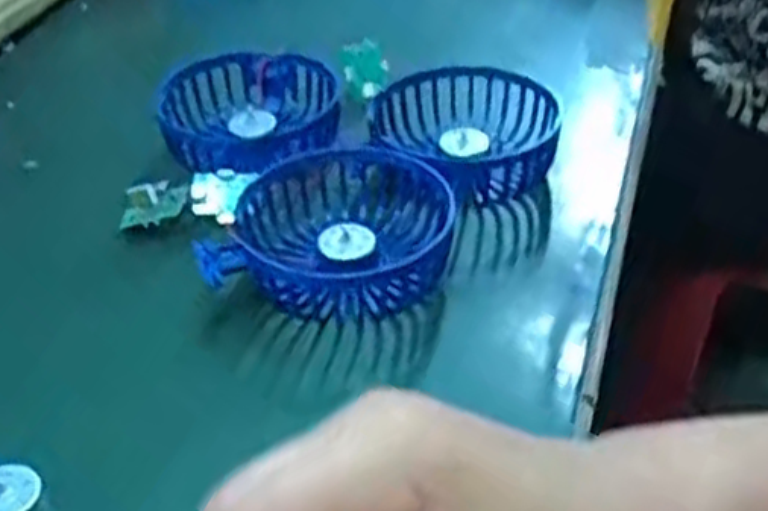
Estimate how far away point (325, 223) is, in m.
0.426
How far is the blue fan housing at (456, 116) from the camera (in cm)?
49.7
